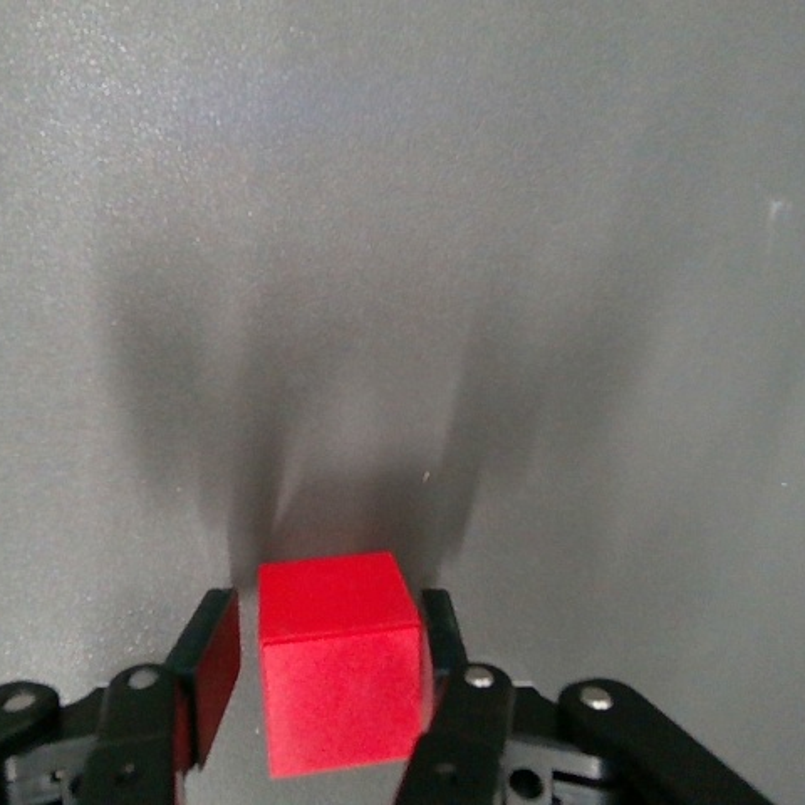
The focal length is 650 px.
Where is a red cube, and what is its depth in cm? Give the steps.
Location: (342, 663)
Edges: (334, 558), (355, 766)
Span in the image = √((355 - 334)² + (766 - 558)²) = 209 px
Physical span ≈ 4.7 cm
Distance = focal length × physical span / span in the image = 650 × 4.7 / 209 = 14.6 cm
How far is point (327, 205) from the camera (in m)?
0.150
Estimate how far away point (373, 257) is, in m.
0.154
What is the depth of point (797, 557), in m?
0.191
